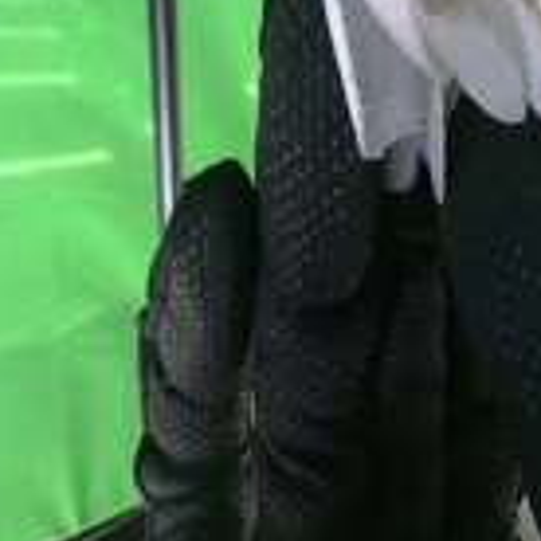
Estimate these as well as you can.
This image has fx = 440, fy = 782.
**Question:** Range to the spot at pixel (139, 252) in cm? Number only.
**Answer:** 122.9

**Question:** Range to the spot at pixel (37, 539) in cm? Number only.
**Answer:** 131.5

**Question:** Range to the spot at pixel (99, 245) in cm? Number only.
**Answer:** 118.5

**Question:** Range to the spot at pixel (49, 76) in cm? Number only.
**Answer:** 104.9

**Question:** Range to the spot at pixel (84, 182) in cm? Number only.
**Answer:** 113.2

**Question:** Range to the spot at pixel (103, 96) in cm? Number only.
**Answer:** 110.1

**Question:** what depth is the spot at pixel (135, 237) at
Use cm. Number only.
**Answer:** 121.6

